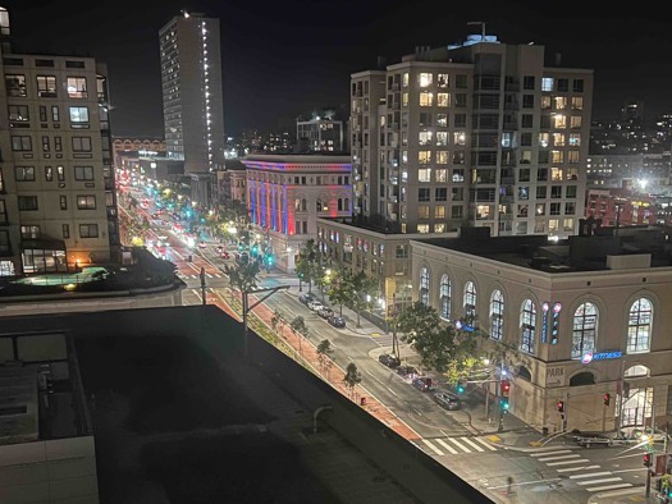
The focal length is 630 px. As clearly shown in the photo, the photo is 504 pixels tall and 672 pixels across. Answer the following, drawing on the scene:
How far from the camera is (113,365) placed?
23195mm

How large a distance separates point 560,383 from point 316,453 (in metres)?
38.0

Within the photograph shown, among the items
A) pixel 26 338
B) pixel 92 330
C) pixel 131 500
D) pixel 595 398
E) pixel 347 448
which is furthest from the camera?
pixel 595 398

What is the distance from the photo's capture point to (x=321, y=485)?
14.4 m

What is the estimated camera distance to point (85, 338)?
2632 cm

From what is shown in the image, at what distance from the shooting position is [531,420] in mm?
50034

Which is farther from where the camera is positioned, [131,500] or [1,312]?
[1,312]

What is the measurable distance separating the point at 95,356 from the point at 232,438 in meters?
9.55

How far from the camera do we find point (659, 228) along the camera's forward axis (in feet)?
221

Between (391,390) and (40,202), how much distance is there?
33.4 metres

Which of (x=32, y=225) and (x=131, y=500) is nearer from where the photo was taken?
(x=131, y=500)

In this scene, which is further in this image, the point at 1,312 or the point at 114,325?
the point at 1,312

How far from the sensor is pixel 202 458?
51.9ft

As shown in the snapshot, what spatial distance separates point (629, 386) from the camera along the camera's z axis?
50.1 meters

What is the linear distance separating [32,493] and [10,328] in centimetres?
1569

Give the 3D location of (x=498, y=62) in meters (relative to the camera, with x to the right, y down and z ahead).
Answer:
(20.67, -24.08, 78.48)

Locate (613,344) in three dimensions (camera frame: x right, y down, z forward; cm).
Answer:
(2260, 755, 4965)

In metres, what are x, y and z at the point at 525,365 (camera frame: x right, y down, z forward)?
(15.65, 9.34, 50.87)

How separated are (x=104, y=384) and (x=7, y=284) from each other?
2532 cm

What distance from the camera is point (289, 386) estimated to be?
21000mm

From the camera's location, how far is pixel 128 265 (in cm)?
5276

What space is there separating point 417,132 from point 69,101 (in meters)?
41.7

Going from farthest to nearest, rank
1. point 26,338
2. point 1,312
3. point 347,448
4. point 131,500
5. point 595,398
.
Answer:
1. point 595,398
2. point 1,312
3. point 26,338
4. point 347,448
5. point 131,500
